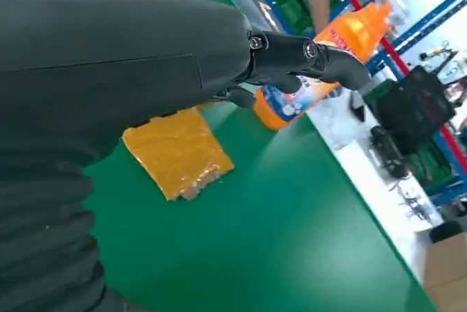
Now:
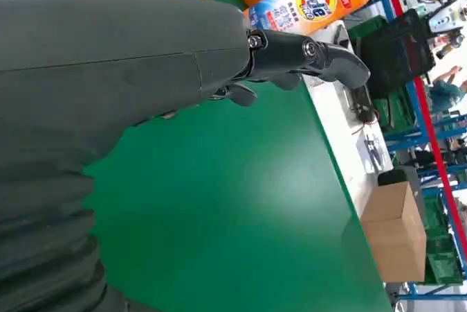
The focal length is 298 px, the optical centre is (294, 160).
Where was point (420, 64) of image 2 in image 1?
[441, 114]
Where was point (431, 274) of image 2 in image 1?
out of view
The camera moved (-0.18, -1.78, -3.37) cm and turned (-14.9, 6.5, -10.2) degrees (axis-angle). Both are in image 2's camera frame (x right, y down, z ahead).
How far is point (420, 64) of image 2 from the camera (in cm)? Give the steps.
In image 1: (441, 114)
Lens distortion: small
With the camera's turn undone = (441, 114) rotated by (14.9, -6.5, 10.2) degrees = (422, 60)
Parallax in y = 60 − 64 = -4 px, too small to triangulate
Depth by eye ≈ 181.4 cm
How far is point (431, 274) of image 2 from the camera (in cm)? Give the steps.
In image 1: out of view, so can't triangulate
Depth by eye ≈ 256.5 cm
